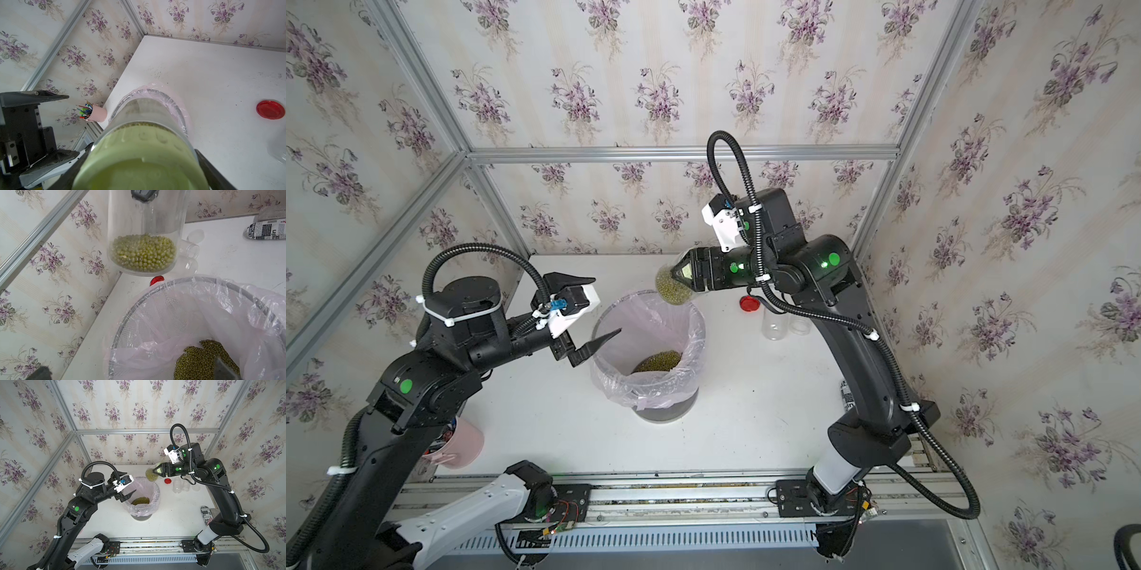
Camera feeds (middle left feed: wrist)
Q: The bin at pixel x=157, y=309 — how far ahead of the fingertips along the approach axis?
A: The bin at pixel x=157, y=309 is 19.8 cm ahead.
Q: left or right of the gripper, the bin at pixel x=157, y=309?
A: Easy: right.
